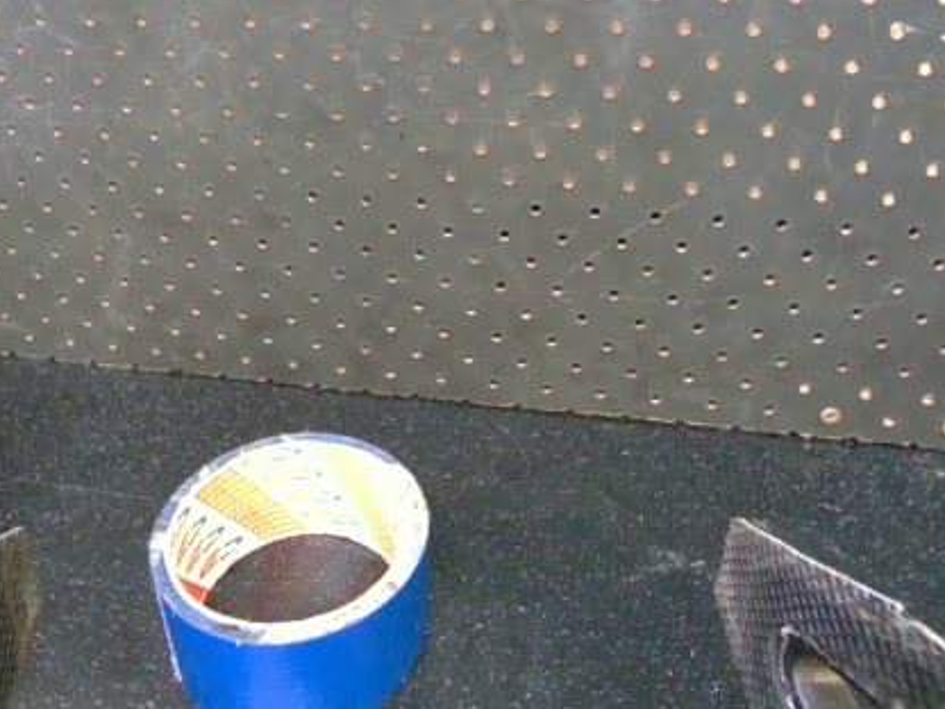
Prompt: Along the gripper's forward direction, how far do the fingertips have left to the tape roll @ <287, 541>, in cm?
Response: 12.2

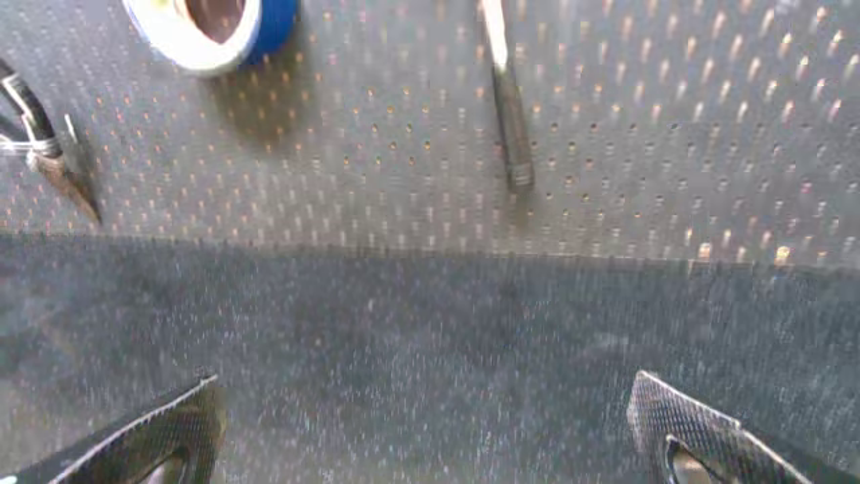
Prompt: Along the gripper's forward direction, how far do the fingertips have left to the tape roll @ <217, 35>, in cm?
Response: 27.3

